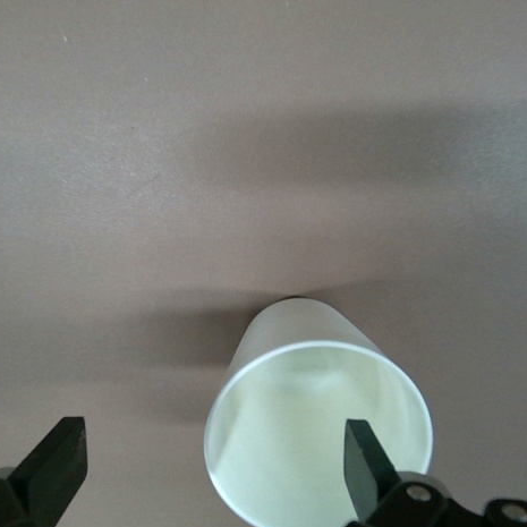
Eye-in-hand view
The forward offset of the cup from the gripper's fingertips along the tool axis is six centimetres.
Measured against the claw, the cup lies right.
